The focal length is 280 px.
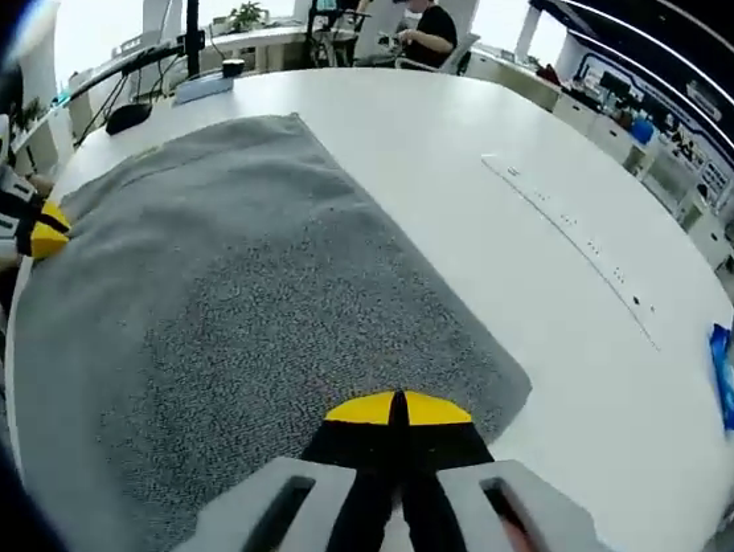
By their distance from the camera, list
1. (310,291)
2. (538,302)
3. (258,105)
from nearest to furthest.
(310,291) → (538,302) → (258,105)

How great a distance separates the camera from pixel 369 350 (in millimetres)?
125

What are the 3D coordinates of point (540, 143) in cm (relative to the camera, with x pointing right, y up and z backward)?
(29.3, 22.8, -37.3)

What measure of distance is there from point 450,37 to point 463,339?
2.07m

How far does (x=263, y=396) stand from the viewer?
0.352 ft

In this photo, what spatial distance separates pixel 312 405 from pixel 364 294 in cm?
6.1

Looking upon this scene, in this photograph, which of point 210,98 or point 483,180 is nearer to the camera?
point 483,180

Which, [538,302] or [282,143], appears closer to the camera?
[538,302]

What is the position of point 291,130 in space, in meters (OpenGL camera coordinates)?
(-0.083, 0.154, -0.263)

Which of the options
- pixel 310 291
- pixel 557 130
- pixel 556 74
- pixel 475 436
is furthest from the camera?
pixel 556 74

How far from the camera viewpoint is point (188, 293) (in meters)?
0.13

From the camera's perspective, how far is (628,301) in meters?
0.18

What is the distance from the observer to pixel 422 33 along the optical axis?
1274 mm

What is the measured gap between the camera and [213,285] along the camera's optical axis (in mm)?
136

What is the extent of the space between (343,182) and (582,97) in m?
2.80

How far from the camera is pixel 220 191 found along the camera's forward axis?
18.9cm

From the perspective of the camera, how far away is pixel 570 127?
1.823 feet

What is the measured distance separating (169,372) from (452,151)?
1.048 ft

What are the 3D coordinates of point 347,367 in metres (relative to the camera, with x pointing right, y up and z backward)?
(-0.009, -0.040, -0.119)

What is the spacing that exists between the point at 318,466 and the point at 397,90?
1.727ft

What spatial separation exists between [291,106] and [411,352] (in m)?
0.35

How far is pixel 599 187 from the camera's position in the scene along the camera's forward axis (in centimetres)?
32.0

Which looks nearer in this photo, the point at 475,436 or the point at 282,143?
the point at 475,436
